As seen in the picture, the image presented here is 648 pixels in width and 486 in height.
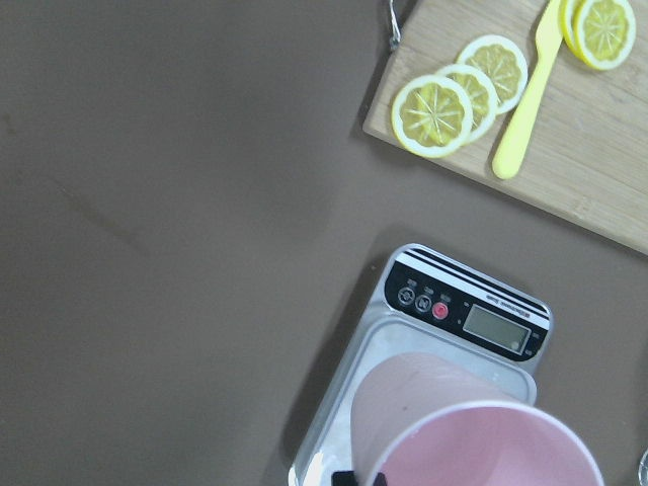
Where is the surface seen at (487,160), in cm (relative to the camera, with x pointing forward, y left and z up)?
(35.0, -12.1, 6.3)

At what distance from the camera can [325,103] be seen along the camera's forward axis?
0.340m

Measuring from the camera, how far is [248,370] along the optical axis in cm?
34.5

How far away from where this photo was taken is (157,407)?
33.4cm

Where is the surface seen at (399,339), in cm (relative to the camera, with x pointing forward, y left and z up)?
(32.8, -5.2, -6.5)

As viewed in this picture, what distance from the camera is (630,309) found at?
405 millimetres

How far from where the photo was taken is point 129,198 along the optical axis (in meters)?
0.320

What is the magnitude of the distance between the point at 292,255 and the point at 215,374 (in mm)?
102

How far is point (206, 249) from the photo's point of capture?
0.332 metres

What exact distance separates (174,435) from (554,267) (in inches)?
12.71

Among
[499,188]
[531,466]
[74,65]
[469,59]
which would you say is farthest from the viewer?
[499,188]

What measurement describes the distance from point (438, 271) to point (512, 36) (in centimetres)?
18.2

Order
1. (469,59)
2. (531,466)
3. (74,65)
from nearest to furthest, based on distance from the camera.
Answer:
(531,466) → (74,65) → (469,59)

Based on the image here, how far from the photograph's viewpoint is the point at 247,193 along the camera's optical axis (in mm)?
335

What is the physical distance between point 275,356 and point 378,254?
10.8cm

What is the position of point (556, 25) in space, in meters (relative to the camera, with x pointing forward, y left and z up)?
(0.347, -0.171, 0.163)

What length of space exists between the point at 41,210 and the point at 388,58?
263mm

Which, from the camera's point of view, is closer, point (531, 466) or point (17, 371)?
point (531, 466)

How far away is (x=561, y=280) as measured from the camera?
39.0 cm

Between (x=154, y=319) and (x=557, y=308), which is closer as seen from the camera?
(x=154, y=319)

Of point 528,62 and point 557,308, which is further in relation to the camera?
point 557,308

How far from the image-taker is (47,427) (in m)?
0.320

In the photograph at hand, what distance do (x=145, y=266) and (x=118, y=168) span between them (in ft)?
0.225
